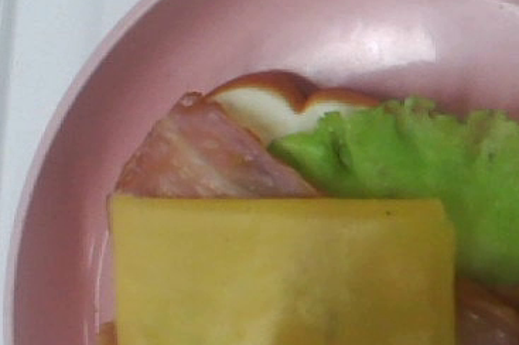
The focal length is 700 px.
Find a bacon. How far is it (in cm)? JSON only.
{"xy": [195, 153], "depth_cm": 16.7}
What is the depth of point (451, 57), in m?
0.165
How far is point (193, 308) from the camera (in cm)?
16.6
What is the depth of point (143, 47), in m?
0.173
